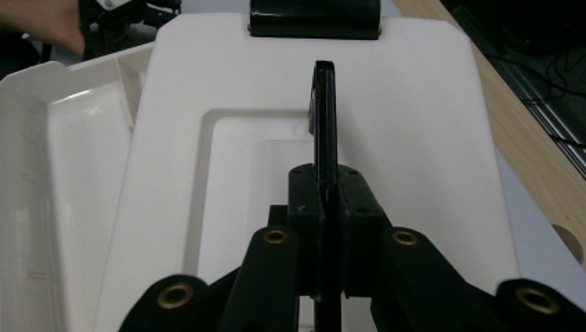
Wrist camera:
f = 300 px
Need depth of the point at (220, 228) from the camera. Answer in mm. Roughly 132mm
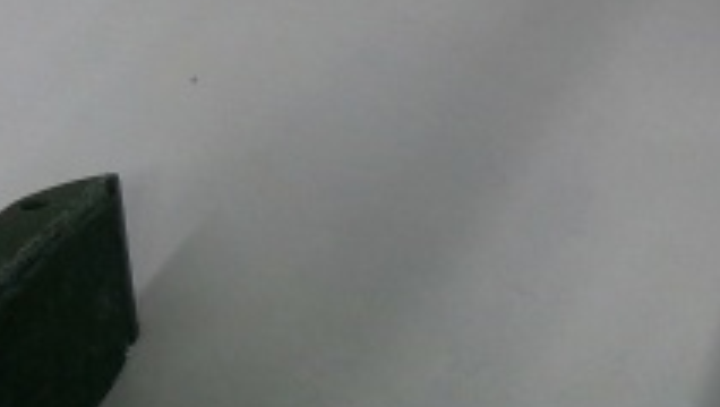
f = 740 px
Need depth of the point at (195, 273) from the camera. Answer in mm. Roughly 107mm
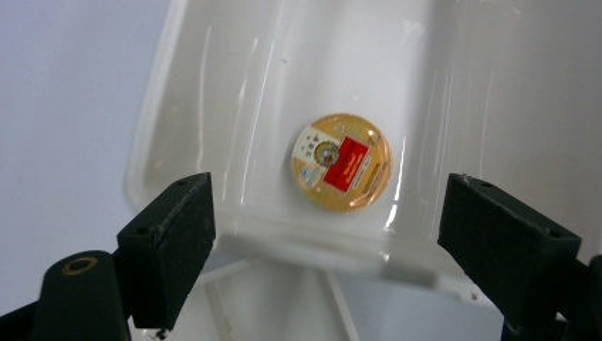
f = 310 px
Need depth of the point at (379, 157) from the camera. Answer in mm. Roughly 234mm
